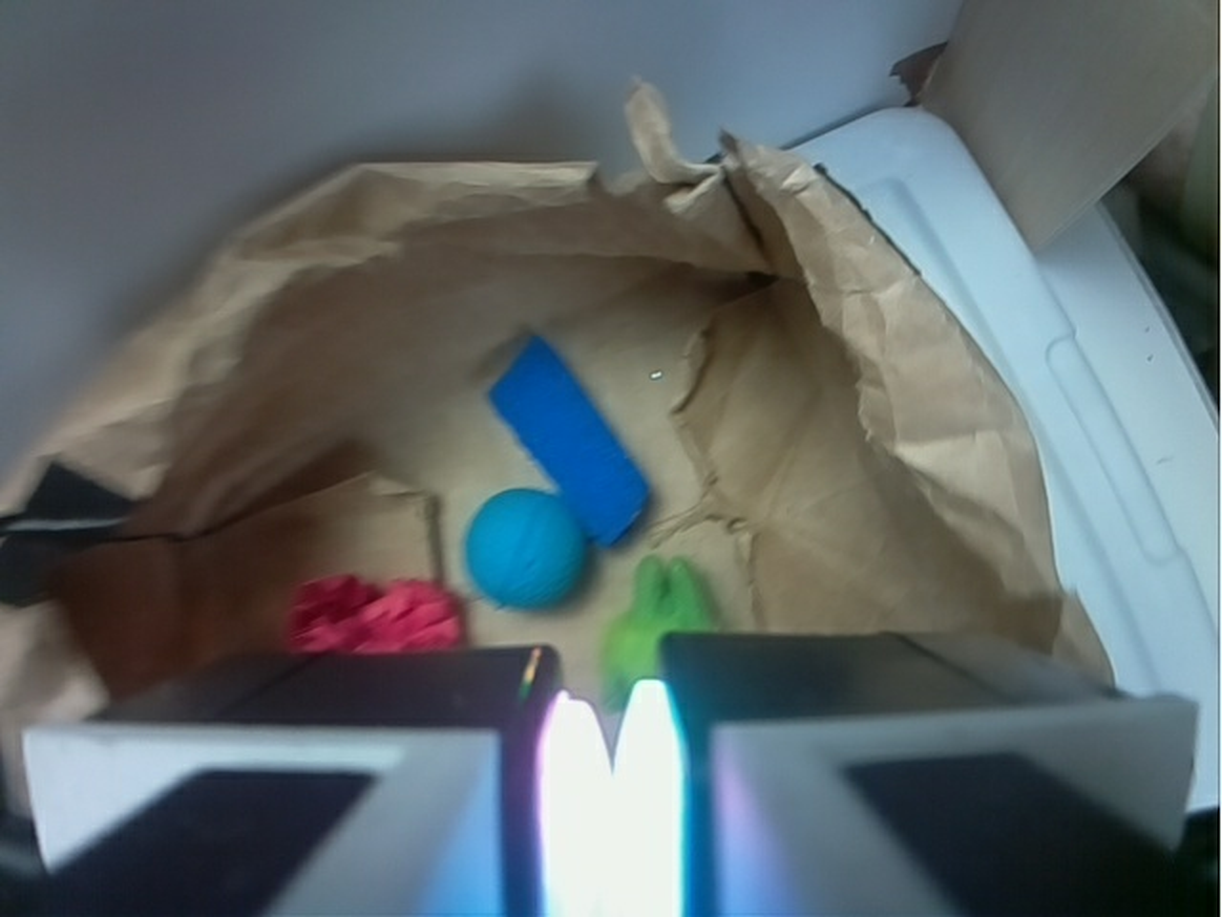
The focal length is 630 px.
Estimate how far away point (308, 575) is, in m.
0.234
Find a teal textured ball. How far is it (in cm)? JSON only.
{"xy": [524, 535], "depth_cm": 19.2}
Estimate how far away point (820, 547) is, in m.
0.212
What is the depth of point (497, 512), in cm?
19.7
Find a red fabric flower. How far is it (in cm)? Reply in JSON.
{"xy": [340, 612], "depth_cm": 20.0}
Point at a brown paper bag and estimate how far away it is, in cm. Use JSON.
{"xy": [833, 449], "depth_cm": 21.4}
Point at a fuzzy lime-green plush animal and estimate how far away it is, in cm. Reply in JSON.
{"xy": [669, 593], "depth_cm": 20.0}
